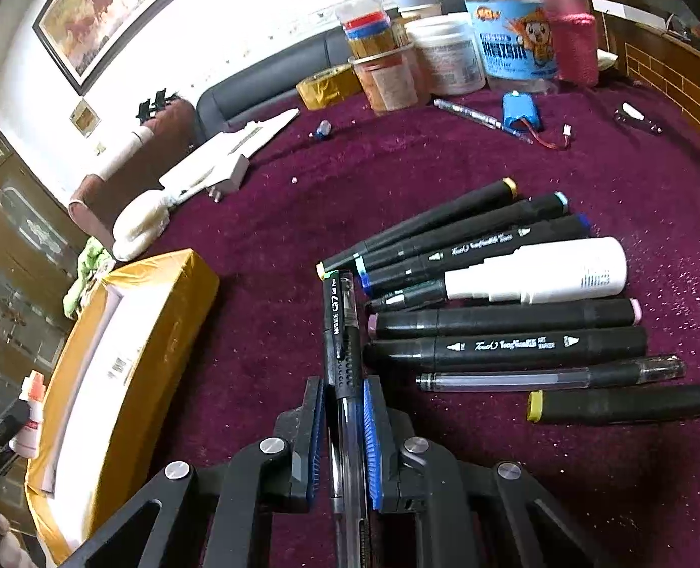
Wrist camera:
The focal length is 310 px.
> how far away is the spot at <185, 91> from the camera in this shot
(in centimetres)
143.8 centimetres
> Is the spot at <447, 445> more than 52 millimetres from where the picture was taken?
yes
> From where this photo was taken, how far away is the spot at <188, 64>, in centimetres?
129.5 centimetres
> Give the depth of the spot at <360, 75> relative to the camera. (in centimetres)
31.3 centimetres
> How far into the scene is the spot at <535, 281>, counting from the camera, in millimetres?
124 millimetres
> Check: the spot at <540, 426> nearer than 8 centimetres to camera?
no
